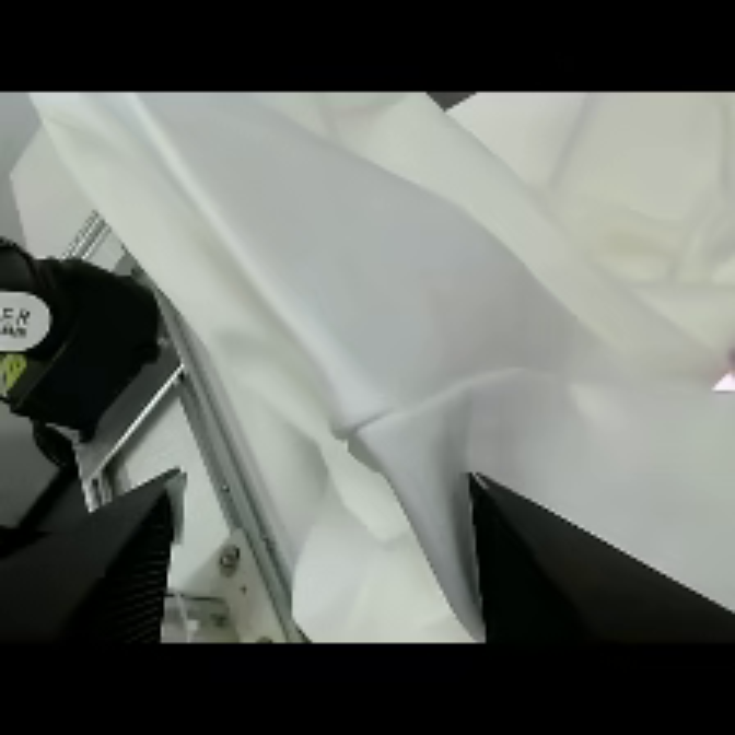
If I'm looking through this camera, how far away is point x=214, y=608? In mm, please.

503

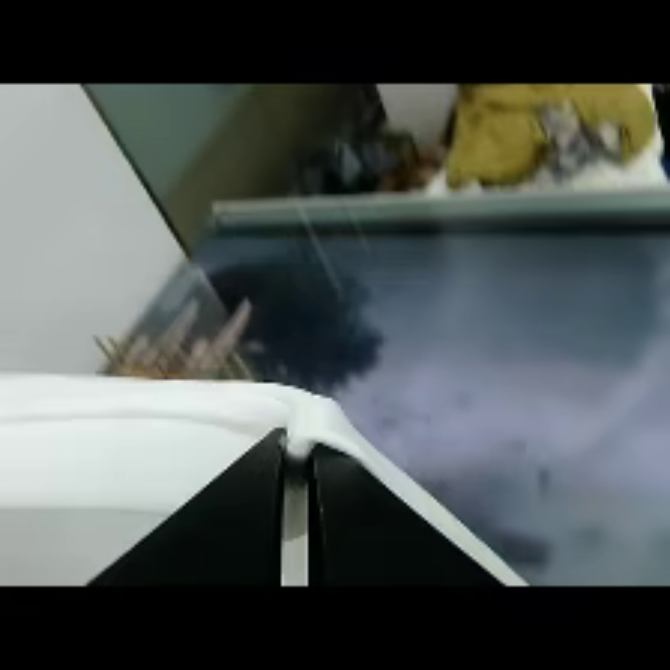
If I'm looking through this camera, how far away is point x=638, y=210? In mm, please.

692

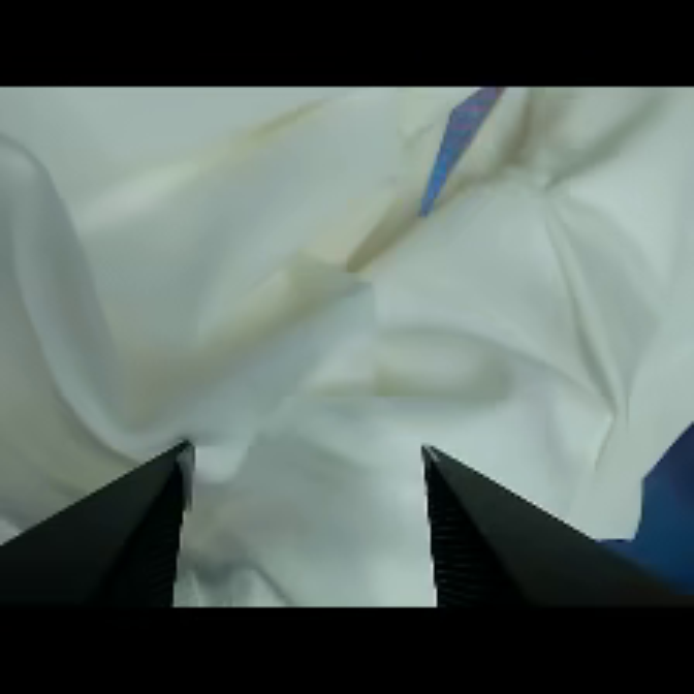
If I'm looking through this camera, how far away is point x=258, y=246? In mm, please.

264

